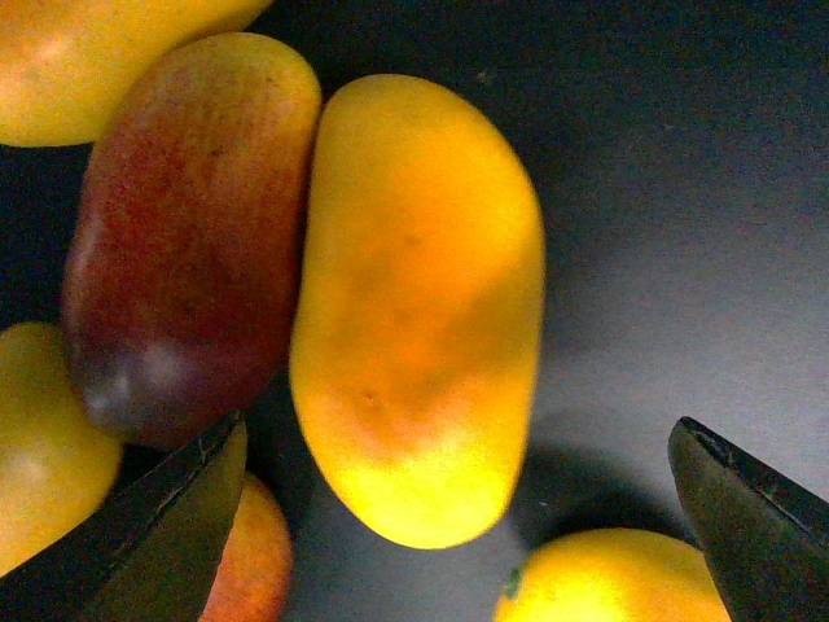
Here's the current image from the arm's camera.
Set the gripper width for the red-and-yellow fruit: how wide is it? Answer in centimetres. Approx. 5.6 centimeters.
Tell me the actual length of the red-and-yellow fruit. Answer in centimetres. Approx. 10.7 centimeters.
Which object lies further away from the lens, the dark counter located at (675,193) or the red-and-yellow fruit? The dark counter.
